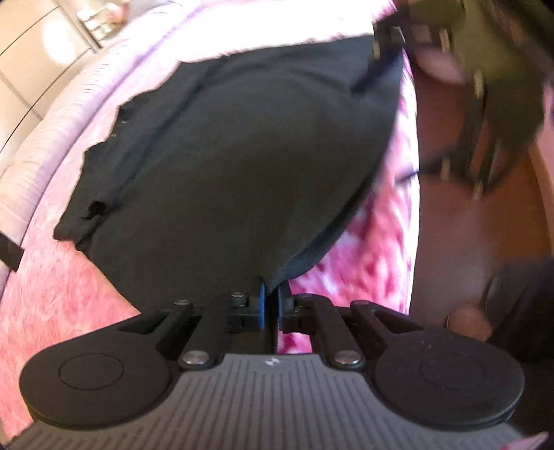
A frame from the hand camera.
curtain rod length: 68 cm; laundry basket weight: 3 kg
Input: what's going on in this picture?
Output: a dark garment is laid out on a pink and white patterned cloth, with a black gripper in front pinching its near edge and another dark, blurry gripper-like shape at the upper right.
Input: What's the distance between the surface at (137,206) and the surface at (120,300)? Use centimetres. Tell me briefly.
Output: The distance is about 11.4 cm.
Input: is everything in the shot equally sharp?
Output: no, the dark shape at the upper right is quite blurry while the gripper at the bottom is clearer.
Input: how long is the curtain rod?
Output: the curtain rod is 68 cm long.
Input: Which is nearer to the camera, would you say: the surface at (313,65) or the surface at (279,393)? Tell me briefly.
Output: The surface at (279,393), I think.
